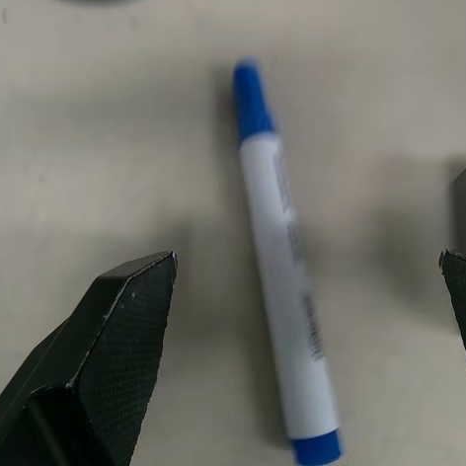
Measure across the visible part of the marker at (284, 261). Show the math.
Actual size ≈ 1.2 cm
Endpoints: (258, 266), (302, 258)
Size in pixels = sqrt((302 - 258)^2 + (266 - 258)^2) = 45 px
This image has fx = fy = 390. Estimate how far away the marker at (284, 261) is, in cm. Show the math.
Distance = focal length * actual size / size in pixels = 390 * 1.2 / 45 = 10.4 cm
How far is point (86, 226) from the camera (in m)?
0.107
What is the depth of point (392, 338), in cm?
10.9
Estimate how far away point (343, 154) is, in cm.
12.9
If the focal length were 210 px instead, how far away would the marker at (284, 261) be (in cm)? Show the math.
Distance = focal length * actual size / size in pixels = 210 * 1.2 / 45 = 5.6 cm
